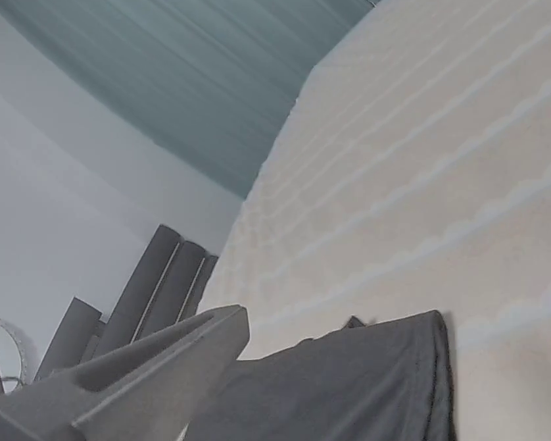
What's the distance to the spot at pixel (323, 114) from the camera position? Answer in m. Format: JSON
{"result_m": 0.72}
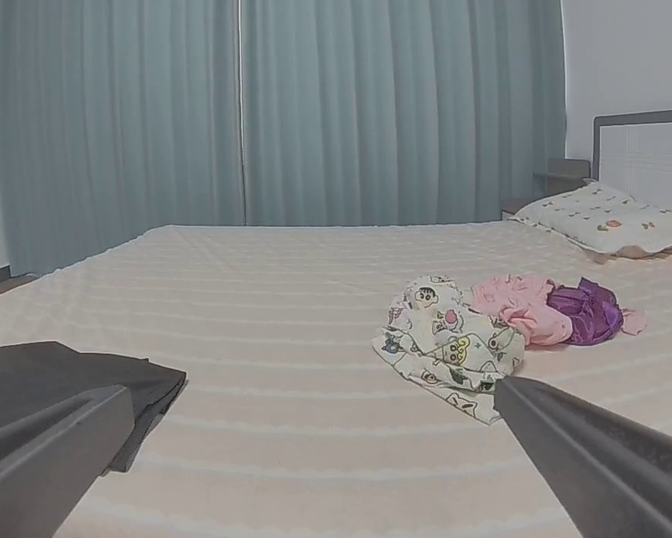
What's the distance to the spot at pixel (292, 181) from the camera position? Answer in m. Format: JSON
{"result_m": 1.97}
